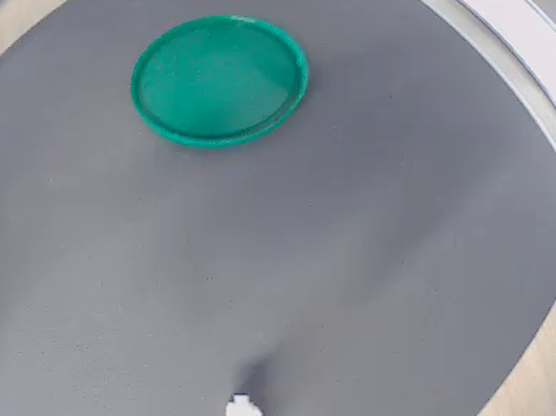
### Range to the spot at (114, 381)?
13.8 cm.

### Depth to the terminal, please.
This photo doesn't show any terminal.

